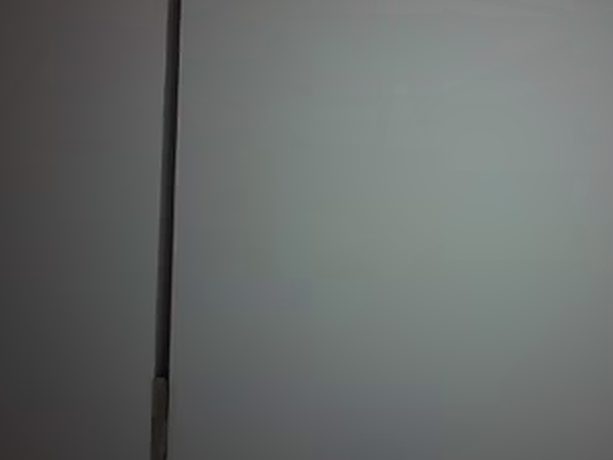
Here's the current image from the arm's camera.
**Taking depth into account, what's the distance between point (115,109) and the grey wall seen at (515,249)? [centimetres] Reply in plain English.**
The segment joining point (115,109) and the grey wall seen at (515,249) has a length of 12.0 centimetres.

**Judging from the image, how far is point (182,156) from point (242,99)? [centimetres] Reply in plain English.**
The distance of point (182,156) from point (242,99) is about 2.4 centimetres.

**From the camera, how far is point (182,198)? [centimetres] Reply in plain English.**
Relative to the camera, point (182,198) sits at a depth of 34.9 centimetres.

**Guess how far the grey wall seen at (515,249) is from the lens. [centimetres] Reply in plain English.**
The camera sees the grey wall seen at (515,249) at a depth of 34.1 centimetres.

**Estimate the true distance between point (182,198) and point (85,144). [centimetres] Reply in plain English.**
Point (182,198) and point (85,144) are 3.2 centimetres apart.

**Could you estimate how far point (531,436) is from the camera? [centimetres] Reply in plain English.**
Point (531,436) sits 34.6 centimetres from the camera.

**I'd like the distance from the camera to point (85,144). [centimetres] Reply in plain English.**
The camera sees point (85,144) at a depth of 35.1 centimetres.

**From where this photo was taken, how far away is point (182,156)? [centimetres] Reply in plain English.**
By my estimate, point (182,156) is 34.8 centimetres from the camera.

